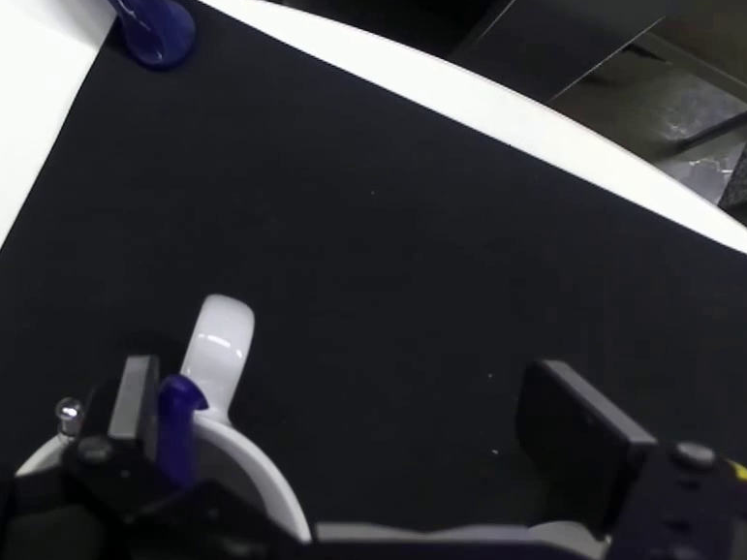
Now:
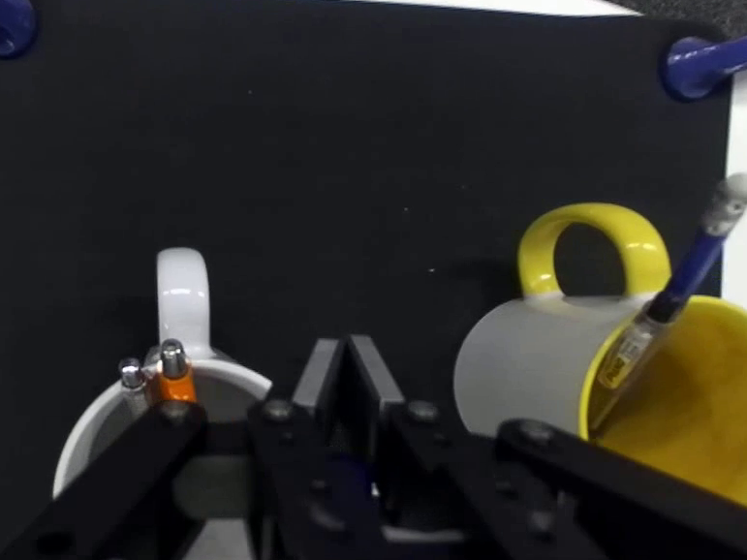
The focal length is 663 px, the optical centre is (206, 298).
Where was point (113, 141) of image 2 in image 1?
[218, 188]
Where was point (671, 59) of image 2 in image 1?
out of view
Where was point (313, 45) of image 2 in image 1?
[457, 174]
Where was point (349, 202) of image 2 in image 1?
[434, 345]
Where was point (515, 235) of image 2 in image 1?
hidden
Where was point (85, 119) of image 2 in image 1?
[200, 156]
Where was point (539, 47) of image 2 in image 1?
[694, 270]
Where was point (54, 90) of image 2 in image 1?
[182, 116]
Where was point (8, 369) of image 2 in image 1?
[13, 370]
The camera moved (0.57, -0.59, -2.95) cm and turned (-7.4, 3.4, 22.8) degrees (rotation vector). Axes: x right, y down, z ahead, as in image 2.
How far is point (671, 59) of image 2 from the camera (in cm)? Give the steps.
Same point in image 1: out of view, so can't triangulate
Estimated depth ≈ 31.9 cm
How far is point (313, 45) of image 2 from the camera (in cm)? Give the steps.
Same point in image 1: (457, 174)
Lens distortion: small
With the camera's turn undone = (457, 174) rotated by (7.4, -3.4, -22.8) degrees = (338, 5)
Shift in y = 5 − 45 = -40 px
Pixels from centre = 5 − 298 = -293 px
Depth = (focal length × move down − pixels from centre × move ahead) / shift = (663 × (-0.59) − (-293) × (-2.95)) / (-40) = (-391.17 − 864.35) / (-40) = -1255.52 / (-40) = 31.4 cm
